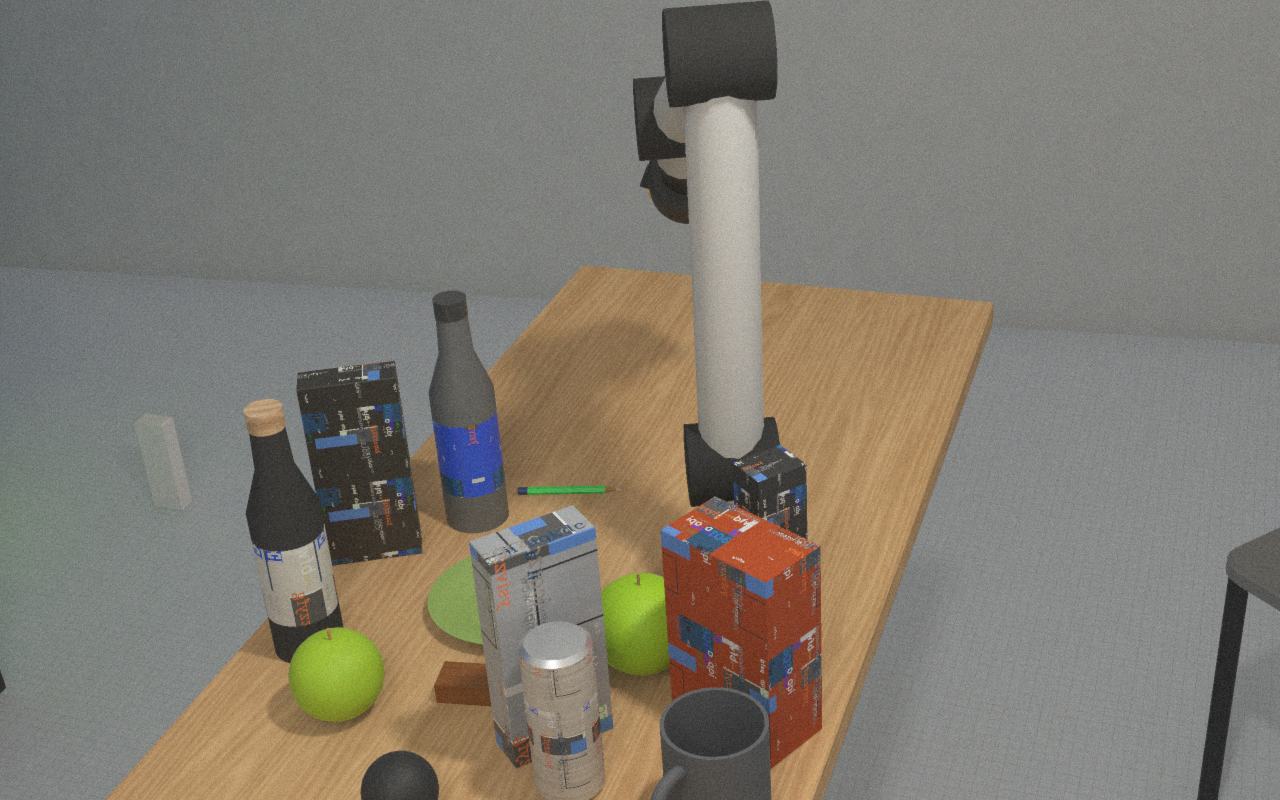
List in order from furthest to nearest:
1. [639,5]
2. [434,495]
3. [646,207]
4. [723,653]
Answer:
[646,207], [639,5], [434,495], [723,653]

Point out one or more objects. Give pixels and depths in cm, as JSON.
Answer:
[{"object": "block", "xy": [463, 684], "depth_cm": 128.9}]

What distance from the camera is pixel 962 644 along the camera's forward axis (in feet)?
9.007

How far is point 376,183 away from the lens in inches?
158.32

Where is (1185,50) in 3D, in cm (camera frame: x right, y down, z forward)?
(113.8, -72.9, 335.5)

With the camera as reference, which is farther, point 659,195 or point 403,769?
point 659,195

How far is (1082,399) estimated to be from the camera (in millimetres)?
3449

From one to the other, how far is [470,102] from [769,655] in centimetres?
287.7

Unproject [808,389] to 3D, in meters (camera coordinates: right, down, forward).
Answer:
(0.180, -0.011, 1.716)

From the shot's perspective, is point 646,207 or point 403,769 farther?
point 646,207

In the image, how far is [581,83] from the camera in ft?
12.290

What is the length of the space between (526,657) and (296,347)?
289.3cm

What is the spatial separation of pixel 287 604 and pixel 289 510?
3.48 inches

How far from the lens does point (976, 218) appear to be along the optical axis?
11.987 feet

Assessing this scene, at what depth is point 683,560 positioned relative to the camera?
3.883 feet

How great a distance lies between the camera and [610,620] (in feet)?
4.187

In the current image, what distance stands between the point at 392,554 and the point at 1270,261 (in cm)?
263.8

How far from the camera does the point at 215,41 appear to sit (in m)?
3.945
